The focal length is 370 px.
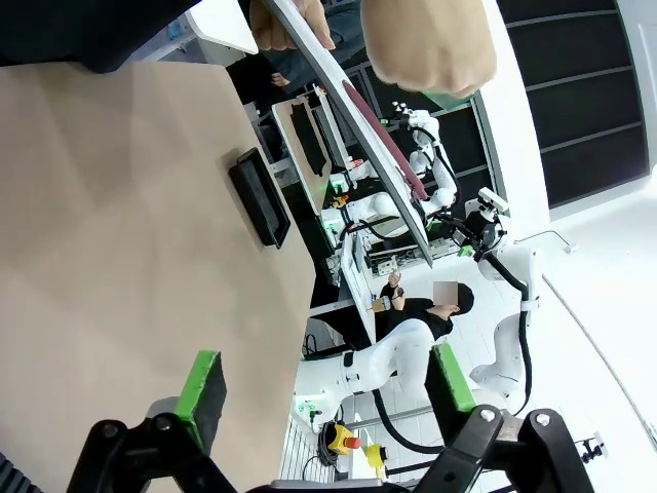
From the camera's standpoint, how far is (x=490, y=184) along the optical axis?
4.761 metres

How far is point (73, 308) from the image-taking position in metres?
0.256

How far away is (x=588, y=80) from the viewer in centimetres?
348.3

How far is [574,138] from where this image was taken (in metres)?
3.856

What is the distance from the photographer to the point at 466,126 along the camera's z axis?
174.38 inches

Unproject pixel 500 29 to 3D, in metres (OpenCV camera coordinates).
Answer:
(2.016, -2.605, 3.484)

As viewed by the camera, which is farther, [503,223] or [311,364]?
[311,364]

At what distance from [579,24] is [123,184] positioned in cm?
512.3

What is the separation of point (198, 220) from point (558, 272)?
405.2cm

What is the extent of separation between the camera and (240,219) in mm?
642

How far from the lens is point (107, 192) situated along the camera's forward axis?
1.100ft

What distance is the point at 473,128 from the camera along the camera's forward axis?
4.429m

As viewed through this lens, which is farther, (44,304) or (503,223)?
(503,223)

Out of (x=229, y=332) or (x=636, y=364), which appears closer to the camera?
(x=229, y=332)

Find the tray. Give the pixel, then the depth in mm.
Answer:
[259, 198], 726 mm

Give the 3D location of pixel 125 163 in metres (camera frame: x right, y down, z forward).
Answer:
(-0.232, -0.101, 0.376)

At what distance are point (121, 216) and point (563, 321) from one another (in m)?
3.676

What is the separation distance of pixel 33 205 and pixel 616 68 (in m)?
5.496

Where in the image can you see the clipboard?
(353, 123)
